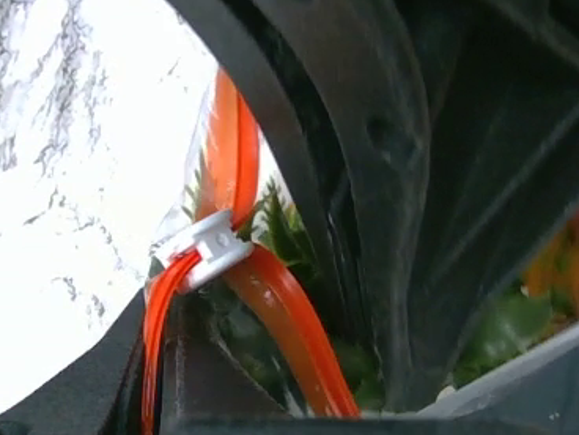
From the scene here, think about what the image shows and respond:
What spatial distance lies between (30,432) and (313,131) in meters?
0.069

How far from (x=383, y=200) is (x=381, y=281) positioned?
0.020 m

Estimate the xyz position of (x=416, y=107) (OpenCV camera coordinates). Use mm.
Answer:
(17, -15, 97)

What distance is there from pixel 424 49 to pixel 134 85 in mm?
336

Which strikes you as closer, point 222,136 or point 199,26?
point 199,26

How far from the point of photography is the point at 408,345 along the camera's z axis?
0.141 metres

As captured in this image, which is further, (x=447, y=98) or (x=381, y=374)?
(x=381, y=374)

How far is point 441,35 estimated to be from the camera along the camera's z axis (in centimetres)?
9.8

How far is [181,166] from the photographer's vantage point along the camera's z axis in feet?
1.263

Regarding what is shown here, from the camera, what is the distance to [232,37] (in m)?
0.105

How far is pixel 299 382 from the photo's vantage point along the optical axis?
0.431 feet

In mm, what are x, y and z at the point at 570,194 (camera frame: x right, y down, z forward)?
(54, -5, 142)

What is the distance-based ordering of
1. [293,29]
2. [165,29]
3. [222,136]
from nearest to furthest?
[293,29] → [222,136] → [165,29]

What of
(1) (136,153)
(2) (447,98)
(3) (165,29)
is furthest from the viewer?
(3) (165,29)

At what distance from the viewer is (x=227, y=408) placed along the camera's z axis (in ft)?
0.268

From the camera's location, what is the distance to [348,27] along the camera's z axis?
3.36 inches

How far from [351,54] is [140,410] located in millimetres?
53

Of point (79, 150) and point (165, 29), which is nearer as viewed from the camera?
point (79, 150)

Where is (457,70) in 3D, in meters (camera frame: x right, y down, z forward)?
(0.026, -0.024, 0.114)

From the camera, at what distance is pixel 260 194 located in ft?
0.473

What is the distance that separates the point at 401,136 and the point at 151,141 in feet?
1.015

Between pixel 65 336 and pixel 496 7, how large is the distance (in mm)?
309

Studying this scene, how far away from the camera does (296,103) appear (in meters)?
0.113
